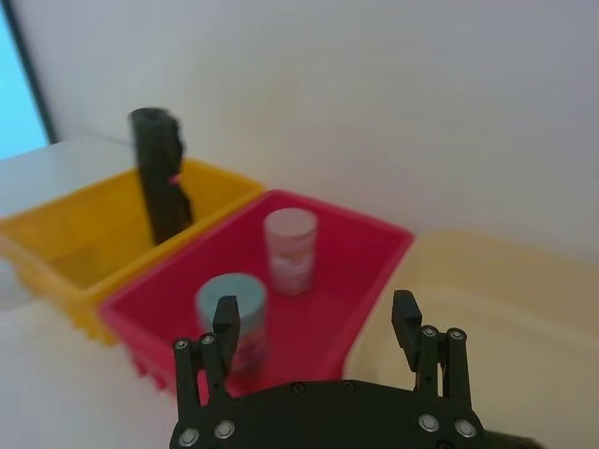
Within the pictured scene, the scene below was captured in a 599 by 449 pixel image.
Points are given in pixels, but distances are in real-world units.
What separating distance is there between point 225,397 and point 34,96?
0.96 m

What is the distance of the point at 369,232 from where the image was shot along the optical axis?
0.39 metres

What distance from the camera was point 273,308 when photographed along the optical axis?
370 millimetres

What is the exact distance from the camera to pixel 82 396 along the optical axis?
11.50 inches

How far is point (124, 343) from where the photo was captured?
0.26m

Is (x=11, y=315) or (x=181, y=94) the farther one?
(x=181, y=94)

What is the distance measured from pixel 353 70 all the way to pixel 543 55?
183 mm

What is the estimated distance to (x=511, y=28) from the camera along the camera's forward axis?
0.32m

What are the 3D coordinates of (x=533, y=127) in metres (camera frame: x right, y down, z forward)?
(0.221, -0.092, 0.346)

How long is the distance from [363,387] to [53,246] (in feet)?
1.41

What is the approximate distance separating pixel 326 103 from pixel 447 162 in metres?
0.16

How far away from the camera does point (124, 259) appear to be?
430mm

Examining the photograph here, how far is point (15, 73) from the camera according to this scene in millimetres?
783

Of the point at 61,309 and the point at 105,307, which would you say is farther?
the point at 61,309

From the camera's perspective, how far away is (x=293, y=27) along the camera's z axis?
1.407ft

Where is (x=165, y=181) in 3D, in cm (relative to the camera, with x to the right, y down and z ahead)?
(-14.9, -4.8, 40.3)

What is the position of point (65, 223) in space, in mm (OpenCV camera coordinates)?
(-272, -2, 419)

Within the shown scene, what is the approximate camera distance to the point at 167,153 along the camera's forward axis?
1.273ft

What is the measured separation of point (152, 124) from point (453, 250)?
0.33 meters

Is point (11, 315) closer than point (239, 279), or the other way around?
point (239, 279)

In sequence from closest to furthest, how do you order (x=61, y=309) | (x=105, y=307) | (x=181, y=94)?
1. (x=105, y=307)
2. (x=61, y=309)
3. (x=181, y=94)

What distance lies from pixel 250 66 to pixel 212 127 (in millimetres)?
129

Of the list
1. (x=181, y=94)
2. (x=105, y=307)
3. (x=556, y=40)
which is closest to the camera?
(x=105, y=307)
